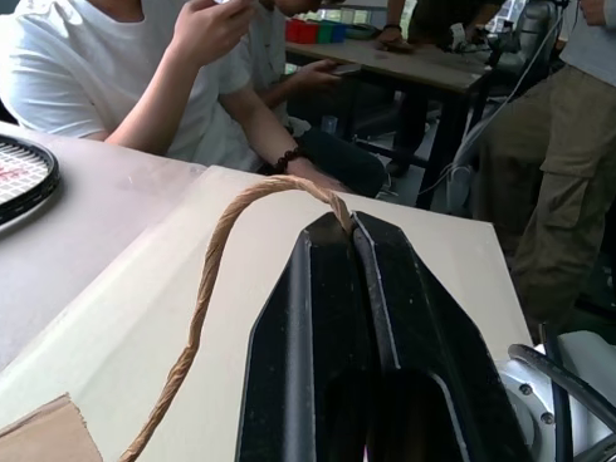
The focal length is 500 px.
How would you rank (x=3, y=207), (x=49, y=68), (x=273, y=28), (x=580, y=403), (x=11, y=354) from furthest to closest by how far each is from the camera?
1. (x=273, y=28)
2. (x=49, y=68)
3. (x=3, y=207)
4. (x=11, y=354)
5. (x=580, y=403)

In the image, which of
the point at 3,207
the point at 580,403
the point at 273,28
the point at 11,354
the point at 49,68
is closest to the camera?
the point at 580,403

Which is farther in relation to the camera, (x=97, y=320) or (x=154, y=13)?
(x=154, y=13)

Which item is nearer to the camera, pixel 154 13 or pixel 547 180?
pixel 154 13

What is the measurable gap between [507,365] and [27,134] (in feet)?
2.072

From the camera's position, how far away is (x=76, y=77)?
72.4 centimetres

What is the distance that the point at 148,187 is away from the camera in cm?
55.3

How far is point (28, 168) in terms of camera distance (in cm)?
51.3

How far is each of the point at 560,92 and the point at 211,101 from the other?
2.797 feet

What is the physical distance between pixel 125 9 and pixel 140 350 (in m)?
0.665

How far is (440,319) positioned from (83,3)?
0.876 m

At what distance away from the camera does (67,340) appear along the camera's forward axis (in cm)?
33.7

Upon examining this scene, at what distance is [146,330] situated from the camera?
0.359m

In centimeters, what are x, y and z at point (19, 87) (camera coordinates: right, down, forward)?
(-41.4, -20.6, 68.7)

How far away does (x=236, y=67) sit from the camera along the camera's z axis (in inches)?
37.44

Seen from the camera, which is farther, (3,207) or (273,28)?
(273,28)

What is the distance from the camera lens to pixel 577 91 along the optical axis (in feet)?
3.732

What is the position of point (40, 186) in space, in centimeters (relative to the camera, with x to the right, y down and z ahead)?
(-26.2, -4.4, 47.6)

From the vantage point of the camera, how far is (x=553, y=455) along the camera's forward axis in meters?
0.199

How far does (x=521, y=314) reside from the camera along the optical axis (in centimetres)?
44.0

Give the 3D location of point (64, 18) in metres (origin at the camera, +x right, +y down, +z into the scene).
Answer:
(-0.380, -0.333, 0.744)

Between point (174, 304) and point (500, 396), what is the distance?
35.3cm

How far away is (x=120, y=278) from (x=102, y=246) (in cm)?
5.1
